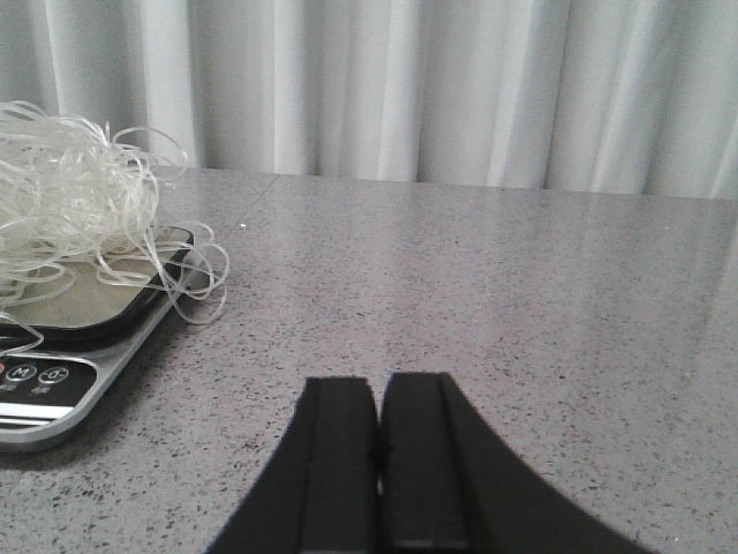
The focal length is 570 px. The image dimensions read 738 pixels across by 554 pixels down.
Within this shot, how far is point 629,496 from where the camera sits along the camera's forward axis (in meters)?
0.24

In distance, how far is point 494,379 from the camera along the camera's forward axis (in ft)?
1.02

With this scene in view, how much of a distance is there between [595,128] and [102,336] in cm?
61.1

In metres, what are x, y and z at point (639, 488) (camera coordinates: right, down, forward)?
(0.115, 0.094, 0.240)

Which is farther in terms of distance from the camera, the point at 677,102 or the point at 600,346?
the point at 677,102

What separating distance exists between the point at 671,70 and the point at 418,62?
0.29 metres

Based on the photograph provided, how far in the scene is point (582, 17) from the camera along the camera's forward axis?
2.121 feet

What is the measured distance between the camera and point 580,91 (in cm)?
67.7

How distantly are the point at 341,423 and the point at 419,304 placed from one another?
30.5cm

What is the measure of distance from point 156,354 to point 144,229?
8.3 centimetres

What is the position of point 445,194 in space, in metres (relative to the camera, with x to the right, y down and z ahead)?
(0.095, -0.081, 0.668)

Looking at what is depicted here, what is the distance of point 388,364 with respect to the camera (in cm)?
31.9

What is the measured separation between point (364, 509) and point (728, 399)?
1.001ft

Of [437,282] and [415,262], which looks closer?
[437,282]

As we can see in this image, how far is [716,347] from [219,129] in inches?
23.10

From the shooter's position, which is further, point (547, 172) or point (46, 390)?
point (547, 172)

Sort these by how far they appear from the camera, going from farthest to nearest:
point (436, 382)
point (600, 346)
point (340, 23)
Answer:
point (340, 23), point (600, 346), point (436, 382)

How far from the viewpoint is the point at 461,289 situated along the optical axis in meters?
0.42

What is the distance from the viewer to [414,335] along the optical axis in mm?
351

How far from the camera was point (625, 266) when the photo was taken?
1.578ft

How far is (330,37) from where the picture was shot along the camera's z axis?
2.206 ft

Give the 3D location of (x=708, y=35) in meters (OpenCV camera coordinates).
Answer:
(0.388, -0.258, 0.647)

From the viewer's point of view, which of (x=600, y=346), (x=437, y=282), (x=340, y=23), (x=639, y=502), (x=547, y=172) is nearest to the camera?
(x=639, y=502)
